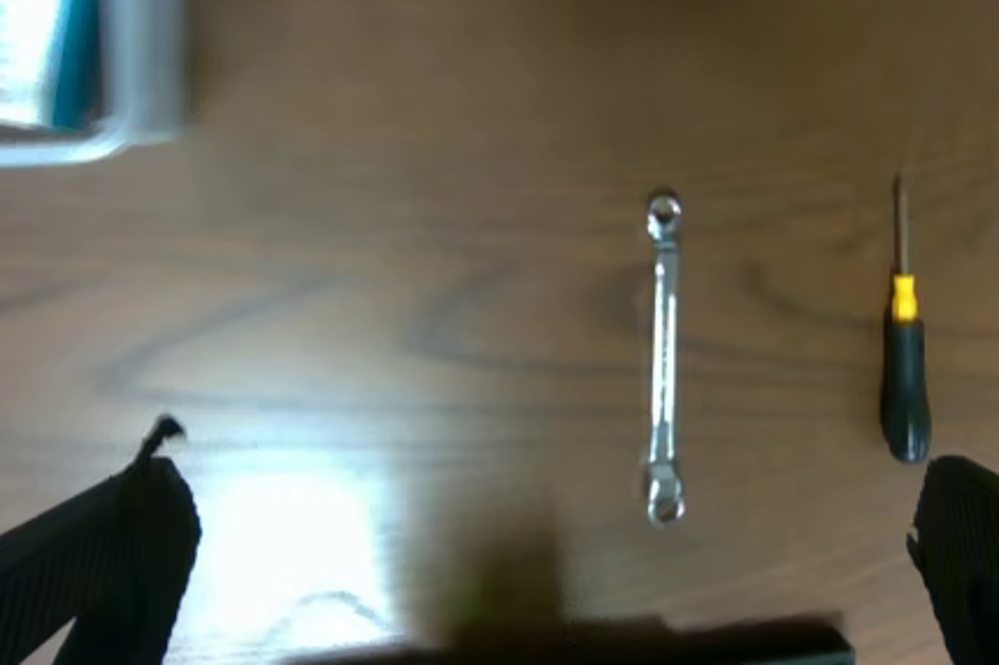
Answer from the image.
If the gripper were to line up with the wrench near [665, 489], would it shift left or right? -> right
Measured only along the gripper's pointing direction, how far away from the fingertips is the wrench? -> about 232 millimeters
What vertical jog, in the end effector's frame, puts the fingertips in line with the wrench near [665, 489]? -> 208 millimeters down
